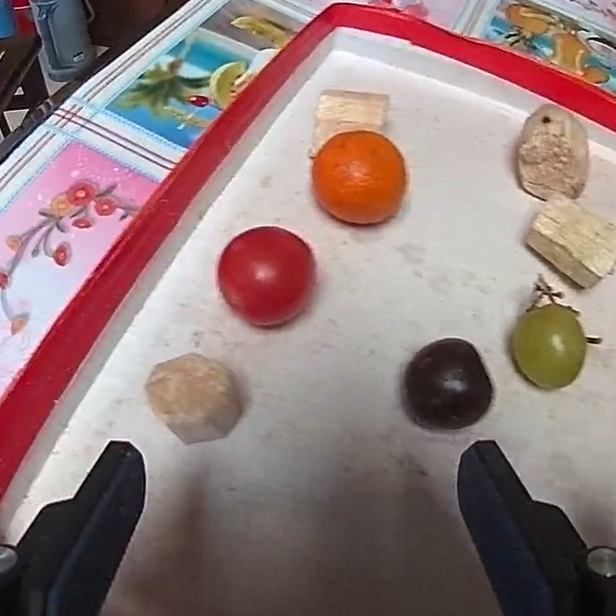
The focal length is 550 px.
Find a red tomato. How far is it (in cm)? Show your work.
Pixel: (264, 268)
Endpoints: (266, 227), (266, 326)
Apparent span = 326 - 227 = 99 px
Real span ≈ 3.1 cm
Depth = focal length * real span / apparent span = 550 * 3.1 / 99 = 17.2 cm
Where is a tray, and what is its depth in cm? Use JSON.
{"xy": [299, 614], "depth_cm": 13.3}
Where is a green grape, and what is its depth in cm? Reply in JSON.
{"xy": [547, 340], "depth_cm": 16.0}
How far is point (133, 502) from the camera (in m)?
0.10
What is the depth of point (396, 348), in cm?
17.8
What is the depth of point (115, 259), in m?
0.16
